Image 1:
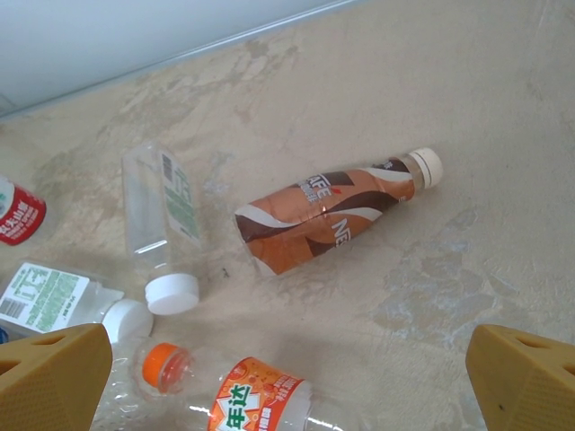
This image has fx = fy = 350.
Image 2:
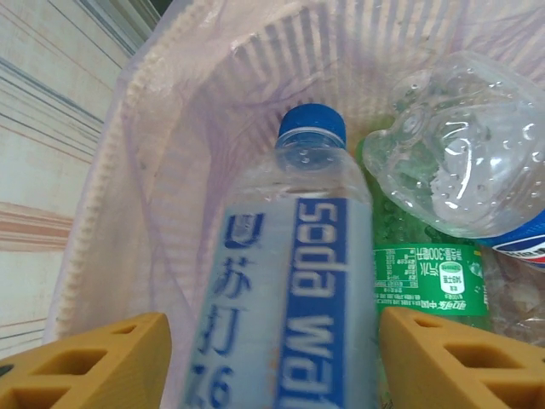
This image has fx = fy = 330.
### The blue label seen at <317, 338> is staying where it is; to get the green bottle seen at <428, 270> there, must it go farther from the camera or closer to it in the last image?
Closer

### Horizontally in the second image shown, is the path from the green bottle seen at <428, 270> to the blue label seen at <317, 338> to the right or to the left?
Left

